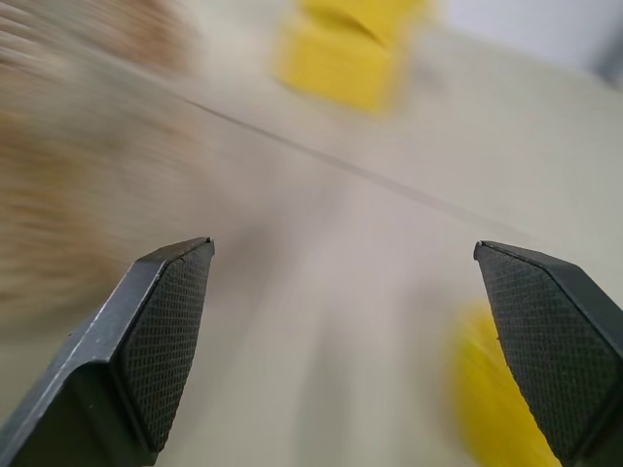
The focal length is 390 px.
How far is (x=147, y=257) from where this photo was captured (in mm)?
78

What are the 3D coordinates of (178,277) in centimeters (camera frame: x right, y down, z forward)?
(-2.6, 0.9, 7.7)

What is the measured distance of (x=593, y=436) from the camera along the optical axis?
2.39 inches

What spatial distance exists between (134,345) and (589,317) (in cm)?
7.3

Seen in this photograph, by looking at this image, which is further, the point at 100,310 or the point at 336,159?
the point at 336,159

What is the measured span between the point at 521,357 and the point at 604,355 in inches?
0.90

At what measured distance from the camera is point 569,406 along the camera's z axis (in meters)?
0.065

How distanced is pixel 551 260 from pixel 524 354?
0.067ft

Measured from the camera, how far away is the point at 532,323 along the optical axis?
0.249 ft

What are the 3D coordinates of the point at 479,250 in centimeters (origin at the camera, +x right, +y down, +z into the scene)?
(4.6, 0.5, 10.3)

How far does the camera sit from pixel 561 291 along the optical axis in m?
0.068

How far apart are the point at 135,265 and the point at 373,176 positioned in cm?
20.9

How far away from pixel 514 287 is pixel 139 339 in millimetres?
76

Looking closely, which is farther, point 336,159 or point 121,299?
point 336,159

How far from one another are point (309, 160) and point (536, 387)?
0.679 ft

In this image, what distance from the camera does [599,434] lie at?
0.060 m

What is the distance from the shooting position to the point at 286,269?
0.632 ft

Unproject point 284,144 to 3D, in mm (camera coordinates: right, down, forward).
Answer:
(-15, -61, 265)

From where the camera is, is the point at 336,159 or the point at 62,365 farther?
the point at 336,159

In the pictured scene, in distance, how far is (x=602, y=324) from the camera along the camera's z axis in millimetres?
60

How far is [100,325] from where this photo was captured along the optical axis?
0.060 meters
